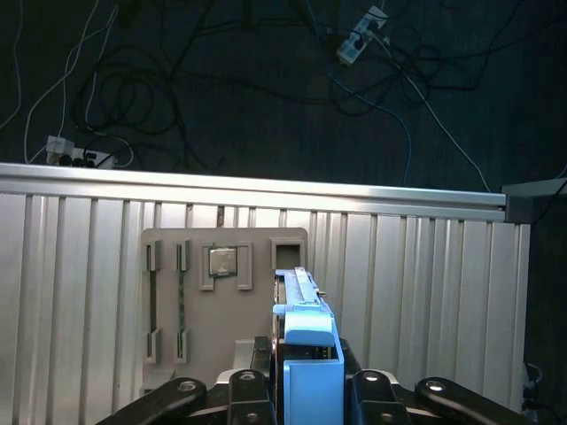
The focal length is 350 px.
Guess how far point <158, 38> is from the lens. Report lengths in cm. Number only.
125.8

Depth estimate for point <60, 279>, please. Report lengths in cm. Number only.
43.6

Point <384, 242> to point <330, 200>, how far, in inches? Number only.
3.6

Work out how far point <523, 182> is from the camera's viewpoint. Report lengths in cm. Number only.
133.2

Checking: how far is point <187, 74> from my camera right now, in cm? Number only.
126.2

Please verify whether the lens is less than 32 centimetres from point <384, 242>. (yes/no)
no

